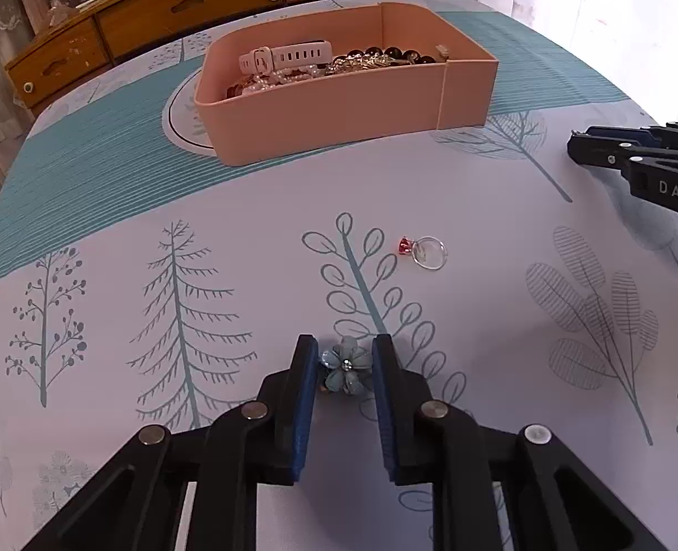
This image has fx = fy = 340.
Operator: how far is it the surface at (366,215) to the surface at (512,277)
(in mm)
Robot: Around 75mm
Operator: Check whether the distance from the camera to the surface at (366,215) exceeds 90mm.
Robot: Yes
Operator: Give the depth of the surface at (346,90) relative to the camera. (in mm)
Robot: Around 160mm
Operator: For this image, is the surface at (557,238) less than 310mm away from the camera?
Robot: Yes
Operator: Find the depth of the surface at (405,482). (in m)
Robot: Around 0.065m
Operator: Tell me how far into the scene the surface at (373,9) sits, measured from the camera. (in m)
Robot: Around 0.217m
